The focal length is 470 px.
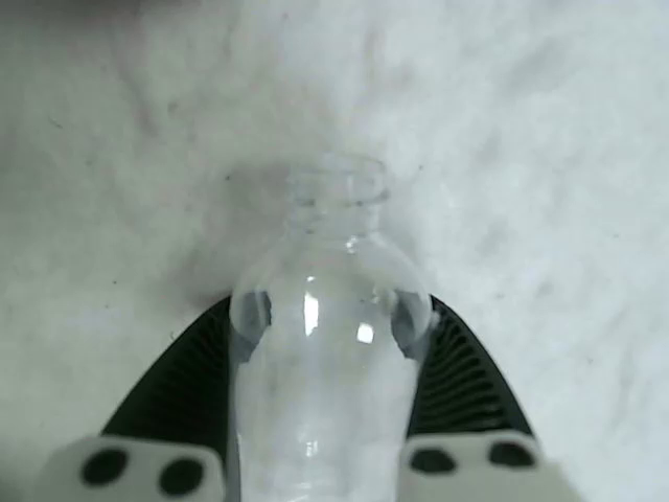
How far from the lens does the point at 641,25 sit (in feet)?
0.40

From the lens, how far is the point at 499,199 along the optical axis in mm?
135

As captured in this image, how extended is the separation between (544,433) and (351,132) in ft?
0.38

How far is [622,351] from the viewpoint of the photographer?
0.15 meters

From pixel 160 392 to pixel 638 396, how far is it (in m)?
0.15

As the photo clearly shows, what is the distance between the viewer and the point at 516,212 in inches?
5.36

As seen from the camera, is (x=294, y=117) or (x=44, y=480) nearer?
(x=44, y=480)

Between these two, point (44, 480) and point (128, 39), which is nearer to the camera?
point (44, 480)

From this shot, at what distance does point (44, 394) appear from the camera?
0.14 metres

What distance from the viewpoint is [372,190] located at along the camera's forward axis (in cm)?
13.2

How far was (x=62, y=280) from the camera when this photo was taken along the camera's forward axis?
131 mm

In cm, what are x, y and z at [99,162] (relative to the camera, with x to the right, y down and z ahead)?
(-6.4, -2.3, 12.3)

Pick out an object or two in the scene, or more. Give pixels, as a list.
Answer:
- uncapped clear bottle [325, 397]

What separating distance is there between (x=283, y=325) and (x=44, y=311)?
6.7 centimetres

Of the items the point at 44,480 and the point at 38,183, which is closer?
the point at 44,480

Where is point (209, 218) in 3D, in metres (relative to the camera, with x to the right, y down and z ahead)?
(-0.037, -0.009, 0.130)

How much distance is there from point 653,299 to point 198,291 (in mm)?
139

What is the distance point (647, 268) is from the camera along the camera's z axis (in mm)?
144
